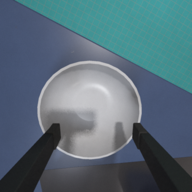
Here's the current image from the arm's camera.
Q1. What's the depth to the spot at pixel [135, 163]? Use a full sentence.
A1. The distance from the camera to the spot at pixel [135, 163] is 22.7 cm.

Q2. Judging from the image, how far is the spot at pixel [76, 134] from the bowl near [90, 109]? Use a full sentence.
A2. The distance separating the spot at pixel [76, 134] and the bowl near [90, 109] is roughly 4.6 cm.

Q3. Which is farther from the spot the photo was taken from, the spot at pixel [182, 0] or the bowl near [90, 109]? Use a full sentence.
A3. Comparing how far the spot at pixel [182, 0] and the bowl near [90, 109] are from the camera, the farther is the spot at pixel [182, 0].

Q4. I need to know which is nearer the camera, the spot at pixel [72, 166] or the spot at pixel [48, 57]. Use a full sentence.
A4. Out of the spot at pixel [72, 166] and the spot at pixel [48, 57], closest to the camera is the spot at pixel [48, 57].

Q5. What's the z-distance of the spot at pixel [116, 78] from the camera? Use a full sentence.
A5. From the viewpoint of this photo, the spot at pixel [116, 78] is 16.6 cm away.

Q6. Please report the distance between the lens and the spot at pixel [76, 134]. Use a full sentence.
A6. The camera depth at the spot at pixel [76, 134] is 19.3 cm.

